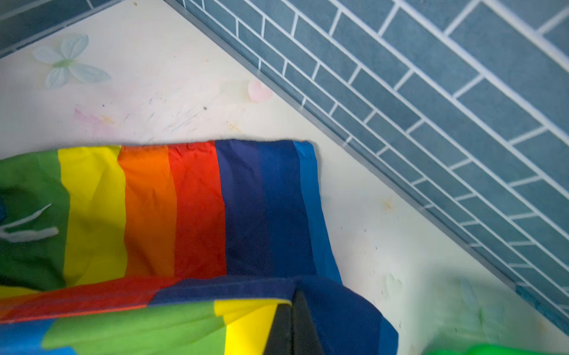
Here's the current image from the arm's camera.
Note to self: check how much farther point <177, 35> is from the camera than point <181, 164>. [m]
Along the optical axis, point <177, 35> lies beyond point <181, 164> by 0.083 metres.
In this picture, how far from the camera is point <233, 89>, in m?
Point <233, 89> is at a depth of 0.398 metres.
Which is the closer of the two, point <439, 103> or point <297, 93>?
Comparing point <439, 103> with point <297, 93>, the nearer to the camera is point <439, 103>.
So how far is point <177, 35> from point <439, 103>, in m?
Point <177, 35> and point <439, 103> are 0.485 metres apart.
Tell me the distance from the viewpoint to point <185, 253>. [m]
The estimated depth of point <185, 253> from the camera is 0.292 metres.
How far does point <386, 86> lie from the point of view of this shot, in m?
From the viewpoint of this photo, point <386, 86> is 0.307 metres away.
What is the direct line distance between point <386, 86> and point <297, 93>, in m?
Going straight from point <386, 86> to point <297, 93> covers 0.185 metres.
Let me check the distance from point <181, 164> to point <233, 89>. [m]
The actual distance between point <181, 164> and point <233, 89> is close to 0.176 metres.
